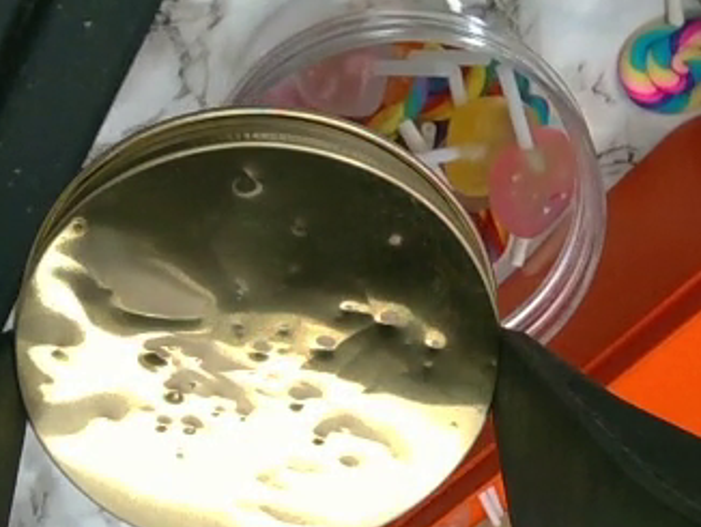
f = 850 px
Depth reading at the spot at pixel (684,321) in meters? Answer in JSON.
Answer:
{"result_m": 0.187}
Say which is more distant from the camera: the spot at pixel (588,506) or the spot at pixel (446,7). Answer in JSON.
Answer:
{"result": "spot at pixel (446,7)"}
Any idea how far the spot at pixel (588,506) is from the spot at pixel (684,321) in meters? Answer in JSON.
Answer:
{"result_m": 0.096}
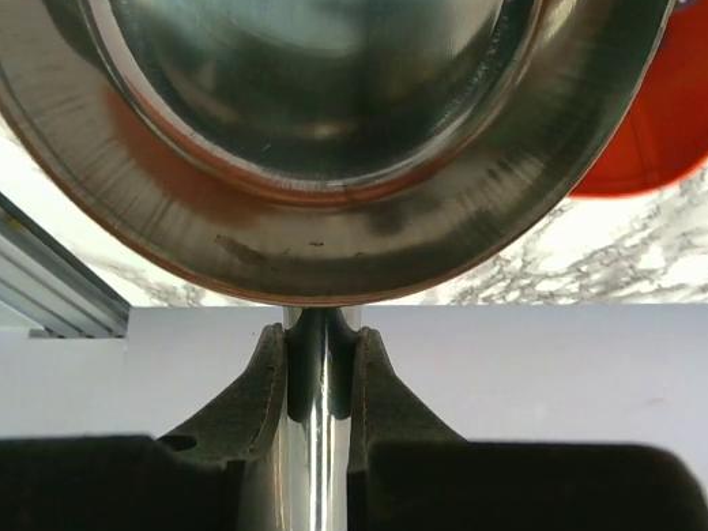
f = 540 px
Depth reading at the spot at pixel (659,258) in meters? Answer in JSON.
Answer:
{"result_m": 0.364}
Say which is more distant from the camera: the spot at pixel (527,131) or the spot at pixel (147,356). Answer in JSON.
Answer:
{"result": "spot at pixel (147,356)"}
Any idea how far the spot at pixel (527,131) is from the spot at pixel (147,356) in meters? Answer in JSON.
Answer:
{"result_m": 0.448}
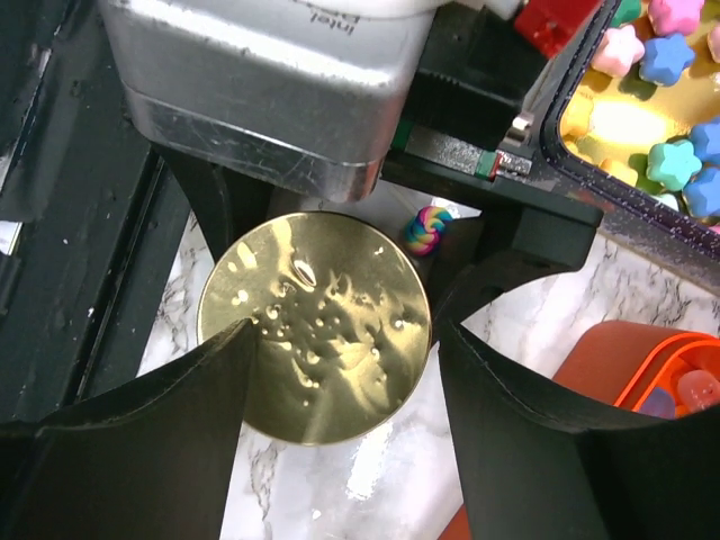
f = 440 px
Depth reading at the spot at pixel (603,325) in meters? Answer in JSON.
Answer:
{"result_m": 0.218}
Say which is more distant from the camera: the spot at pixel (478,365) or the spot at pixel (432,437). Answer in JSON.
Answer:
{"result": "spot at pixel (432,437)"}
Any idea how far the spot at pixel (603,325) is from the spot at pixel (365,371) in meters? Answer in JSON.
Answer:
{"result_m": 0.136}
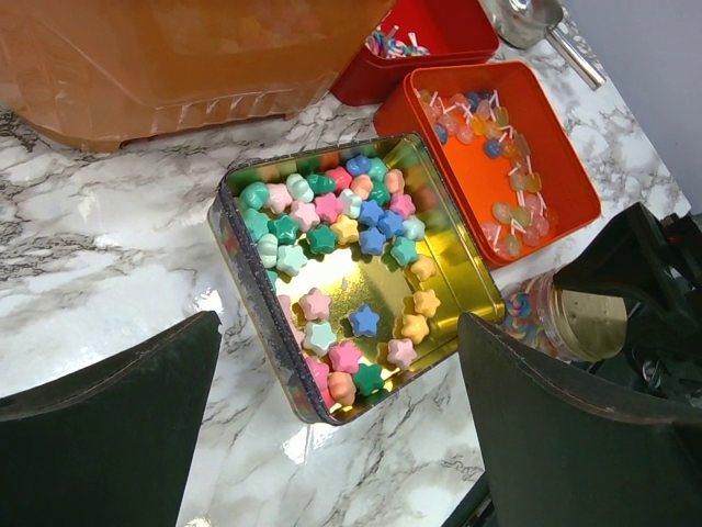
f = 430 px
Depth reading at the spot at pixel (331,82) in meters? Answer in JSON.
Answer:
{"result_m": 0.317}
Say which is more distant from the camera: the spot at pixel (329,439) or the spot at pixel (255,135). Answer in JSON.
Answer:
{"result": "spot at pixel (255,135)"}
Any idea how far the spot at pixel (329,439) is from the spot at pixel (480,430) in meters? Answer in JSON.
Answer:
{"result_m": 0.194}
